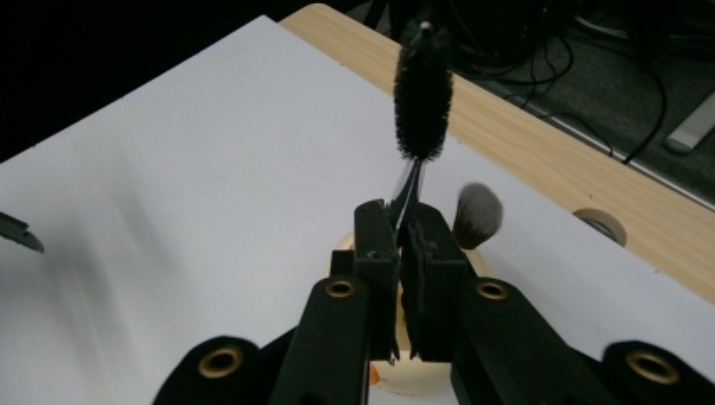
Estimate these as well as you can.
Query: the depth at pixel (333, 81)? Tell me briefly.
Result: From the lens, pixel (333, 81) is about 46.6 centimeters away.
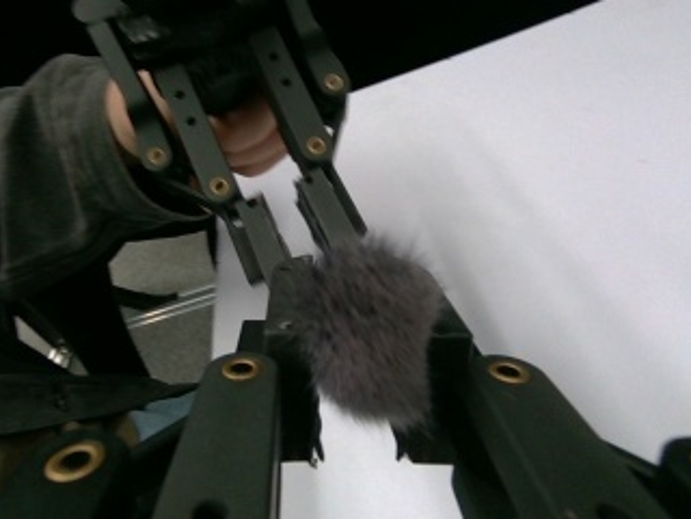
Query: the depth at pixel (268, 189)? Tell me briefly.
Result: From the lens, pixel (268, 189) is about 40.6 centimeters away.
